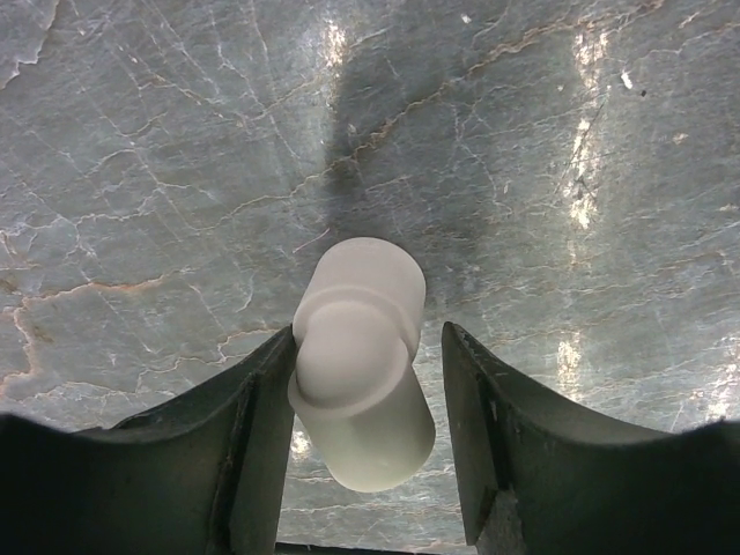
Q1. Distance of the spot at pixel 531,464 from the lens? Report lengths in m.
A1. 0.071

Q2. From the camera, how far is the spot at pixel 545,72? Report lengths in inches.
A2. 4.4

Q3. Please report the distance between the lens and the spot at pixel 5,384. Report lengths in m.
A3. 0.216

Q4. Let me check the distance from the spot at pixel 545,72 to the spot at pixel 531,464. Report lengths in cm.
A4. 9.2

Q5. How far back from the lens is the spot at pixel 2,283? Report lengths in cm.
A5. 17.9

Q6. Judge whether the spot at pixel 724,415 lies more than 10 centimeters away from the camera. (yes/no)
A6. yes

